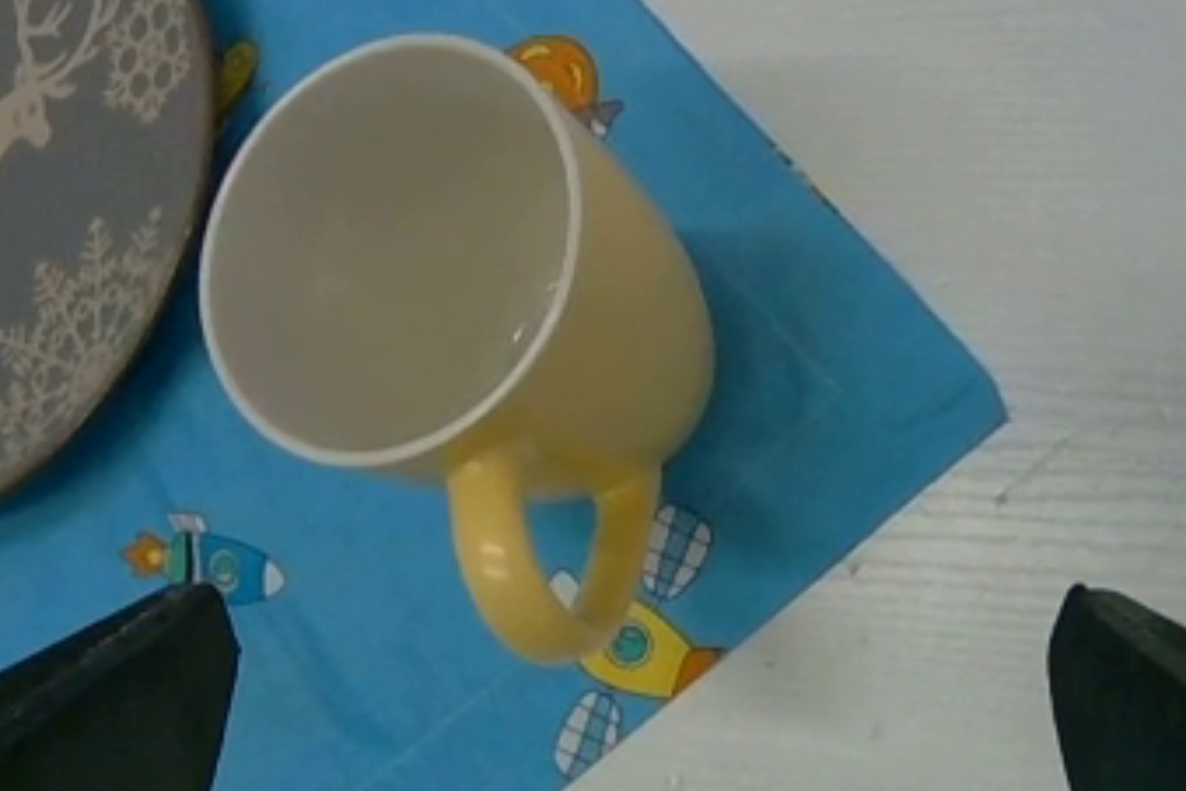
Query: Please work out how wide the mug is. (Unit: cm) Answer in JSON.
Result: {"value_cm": 7.3}
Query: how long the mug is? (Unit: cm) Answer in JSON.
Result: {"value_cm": 11.1}
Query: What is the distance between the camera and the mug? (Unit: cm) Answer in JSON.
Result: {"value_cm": 29.5}
